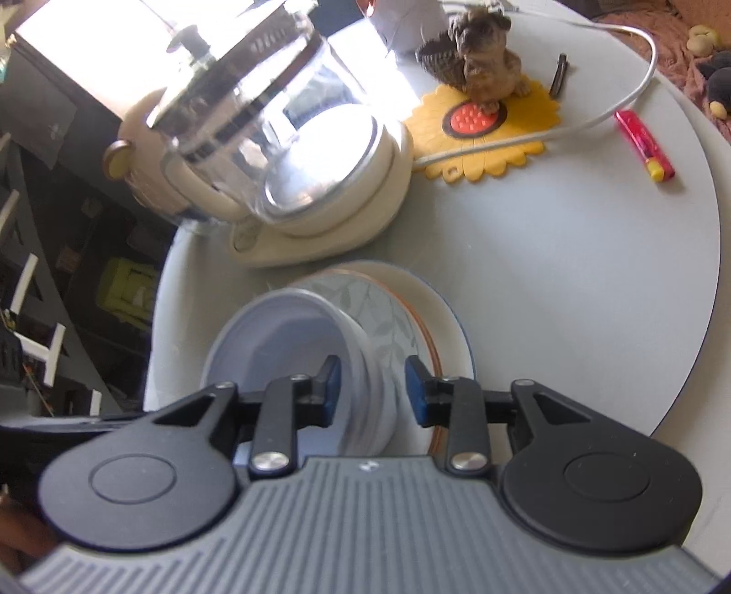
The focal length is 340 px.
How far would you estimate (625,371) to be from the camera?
0.520 ft

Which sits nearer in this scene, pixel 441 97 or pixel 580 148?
pixel 580 148

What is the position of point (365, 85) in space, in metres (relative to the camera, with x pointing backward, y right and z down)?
(-0.452, -0.008, -0.297)

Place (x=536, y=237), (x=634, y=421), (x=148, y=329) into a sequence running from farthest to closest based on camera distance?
1. (x=148, y=329)
2. (x=536, y=237)
3. (x=634, y=421)

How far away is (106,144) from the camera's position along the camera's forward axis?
0.951m

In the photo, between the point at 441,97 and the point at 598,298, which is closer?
the point at 598,298

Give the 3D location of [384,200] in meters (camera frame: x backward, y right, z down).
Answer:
(-0.277, 0.012, -0.068)

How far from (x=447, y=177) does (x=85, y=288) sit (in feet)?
6.679

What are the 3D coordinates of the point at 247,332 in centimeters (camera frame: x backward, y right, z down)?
(-18.4, -7.0, 2.9)

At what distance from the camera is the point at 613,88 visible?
0.235m

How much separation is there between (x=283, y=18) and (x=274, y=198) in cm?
16.9

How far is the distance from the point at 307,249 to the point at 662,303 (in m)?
0.286

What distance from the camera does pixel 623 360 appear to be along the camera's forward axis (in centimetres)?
16.2

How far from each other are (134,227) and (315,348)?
213.5cm

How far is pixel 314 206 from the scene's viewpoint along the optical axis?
27.4 centimetres

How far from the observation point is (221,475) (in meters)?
0.049

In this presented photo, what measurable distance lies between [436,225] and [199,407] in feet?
0.777

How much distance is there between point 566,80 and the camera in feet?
0.884

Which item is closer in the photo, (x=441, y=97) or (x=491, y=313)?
(x=491, y=313)

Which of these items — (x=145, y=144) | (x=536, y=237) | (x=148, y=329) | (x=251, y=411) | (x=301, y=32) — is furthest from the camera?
(x=148, y=329)

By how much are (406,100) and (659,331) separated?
14.34 inches

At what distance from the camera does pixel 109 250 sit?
1.595 meters

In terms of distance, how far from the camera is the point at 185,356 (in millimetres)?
389
